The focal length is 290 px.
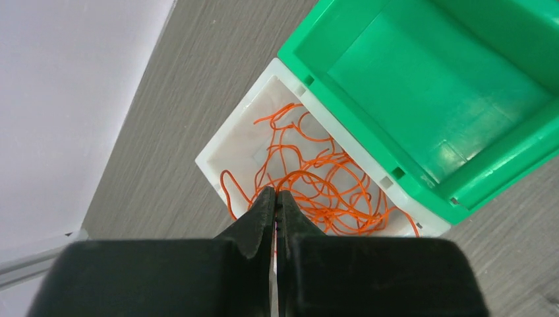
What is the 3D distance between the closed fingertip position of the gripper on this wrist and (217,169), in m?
0.123

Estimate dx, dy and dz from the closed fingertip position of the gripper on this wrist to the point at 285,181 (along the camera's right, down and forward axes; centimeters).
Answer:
(0.9, 0.5, 14.7)

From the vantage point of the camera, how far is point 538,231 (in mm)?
212

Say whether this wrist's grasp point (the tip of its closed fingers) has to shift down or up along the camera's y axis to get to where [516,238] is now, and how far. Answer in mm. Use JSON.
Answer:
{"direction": "down", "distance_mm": 43}

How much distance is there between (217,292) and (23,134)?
0.452 metres

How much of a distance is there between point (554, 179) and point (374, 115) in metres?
0.138

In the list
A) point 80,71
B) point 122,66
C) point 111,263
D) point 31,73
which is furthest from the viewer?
point 122,66

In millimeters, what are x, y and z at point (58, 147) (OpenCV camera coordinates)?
(-313, -18, 399)

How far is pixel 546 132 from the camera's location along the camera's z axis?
0.173 m

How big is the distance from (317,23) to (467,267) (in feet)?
0.658

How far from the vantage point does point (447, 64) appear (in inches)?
9.04

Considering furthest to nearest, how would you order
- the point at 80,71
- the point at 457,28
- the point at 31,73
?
the point at 80,71
the point at 31,73
the point at 457,28

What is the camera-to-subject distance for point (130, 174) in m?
0.432

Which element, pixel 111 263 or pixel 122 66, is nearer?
pixel 111 263

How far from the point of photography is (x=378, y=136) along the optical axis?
0.200 metres

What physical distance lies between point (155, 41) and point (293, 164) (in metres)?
0.267

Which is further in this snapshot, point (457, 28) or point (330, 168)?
point (330, 168)

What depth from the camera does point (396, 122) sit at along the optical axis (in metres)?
0.250

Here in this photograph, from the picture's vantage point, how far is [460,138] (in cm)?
22.9

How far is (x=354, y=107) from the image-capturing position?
22.8 centimetres

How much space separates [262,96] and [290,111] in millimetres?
61

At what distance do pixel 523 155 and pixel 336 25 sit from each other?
156 mm

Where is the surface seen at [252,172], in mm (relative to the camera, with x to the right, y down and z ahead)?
(-27, 12, 284)

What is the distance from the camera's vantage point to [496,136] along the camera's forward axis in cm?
21.8

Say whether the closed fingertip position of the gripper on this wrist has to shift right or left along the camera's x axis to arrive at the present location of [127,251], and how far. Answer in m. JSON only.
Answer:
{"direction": "left", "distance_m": 0.016}

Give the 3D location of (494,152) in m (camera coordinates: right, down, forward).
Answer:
(0.153, -0.006, 0.201)

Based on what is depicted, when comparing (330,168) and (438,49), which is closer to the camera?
(438,49)
